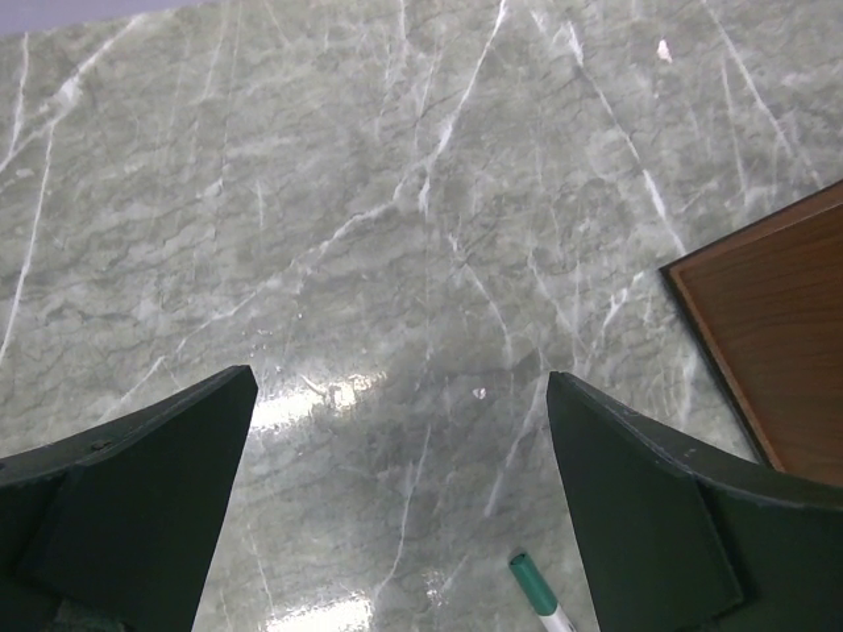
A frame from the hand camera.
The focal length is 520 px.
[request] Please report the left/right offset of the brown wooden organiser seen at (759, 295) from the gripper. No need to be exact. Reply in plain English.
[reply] The sideways correction needed to align the end effector with the brown wooden organiser is 167 mm right.
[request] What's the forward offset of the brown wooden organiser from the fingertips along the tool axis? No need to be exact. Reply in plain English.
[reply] In the pointing direction, the distance still to close between the jaws and the brown wooden organiser is 85 mm.
